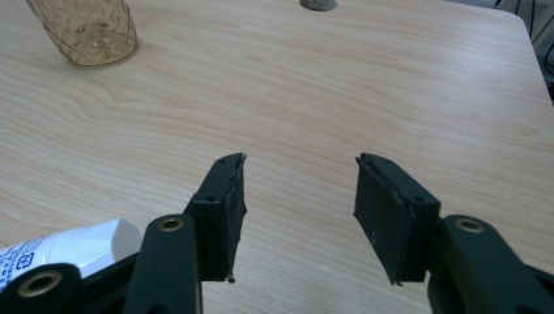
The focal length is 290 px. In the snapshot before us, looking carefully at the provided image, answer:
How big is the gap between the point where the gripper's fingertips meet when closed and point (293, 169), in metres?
0.084

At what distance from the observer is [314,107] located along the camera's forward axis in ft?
0.778

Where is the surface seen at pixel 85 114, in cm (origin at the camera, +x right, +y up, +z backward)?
(-15.3, 3.4, -22.7)

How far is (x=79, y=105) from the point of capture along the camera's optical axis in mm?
234

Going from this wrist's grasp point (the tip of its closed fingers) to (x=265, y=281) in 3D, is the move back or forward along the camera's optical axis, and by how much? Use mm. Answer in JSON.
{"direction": "forward", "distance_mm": 36}

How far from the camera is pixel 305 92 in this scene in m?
0.251

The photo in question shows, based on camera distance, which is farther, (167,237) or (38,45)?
(38,45)

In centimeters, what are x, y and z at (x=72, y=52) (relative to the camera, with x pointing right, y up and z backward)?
(-18.5, 9.4, -25.5)

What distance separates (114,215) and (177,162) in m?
0.050

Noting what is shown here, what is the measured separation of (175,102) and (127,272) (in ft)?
0.642

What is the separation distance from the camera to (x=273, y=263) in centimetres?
15.5

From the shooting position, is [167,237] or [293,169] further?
[293,169]

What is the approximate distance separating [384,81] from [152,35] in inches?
9.81

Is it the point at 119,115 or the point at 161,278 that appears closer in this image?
the point at 161,278

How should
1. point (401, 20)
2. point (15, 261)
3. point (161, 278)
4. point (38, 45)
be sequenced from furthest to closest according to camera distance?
point (401, 20) > point (38, 45) > point (15, 261) > point (161, 278)

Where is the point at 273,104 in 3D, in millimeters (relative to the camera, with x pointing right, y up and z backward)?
(-2, 44, -239)

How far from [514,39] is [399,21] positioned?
127 millimetres

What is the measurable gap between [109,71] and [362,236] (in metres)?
0.263

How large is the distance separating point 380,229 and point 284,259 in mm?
84

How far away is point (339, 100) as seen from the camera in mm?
245

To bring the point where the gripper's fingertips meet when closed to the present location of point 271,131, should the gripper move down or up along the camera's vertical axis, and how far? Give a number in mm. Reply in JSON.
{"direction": "up", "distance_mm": 26}

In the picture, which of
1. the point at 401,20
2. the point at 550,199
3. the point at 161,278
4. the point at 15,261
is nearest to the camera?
the point at 161,278

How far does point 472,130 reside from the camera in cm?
22.5

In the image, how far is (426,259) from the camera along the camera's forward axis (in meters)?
0.073

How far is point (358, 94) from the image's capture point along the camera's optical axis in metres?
0.250

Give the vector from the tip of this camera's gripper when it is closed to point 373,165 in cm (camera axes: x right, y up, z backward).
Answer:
(2.3, 0.4, 2.0)

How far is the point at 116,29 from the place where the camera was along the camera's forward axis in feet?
0.845
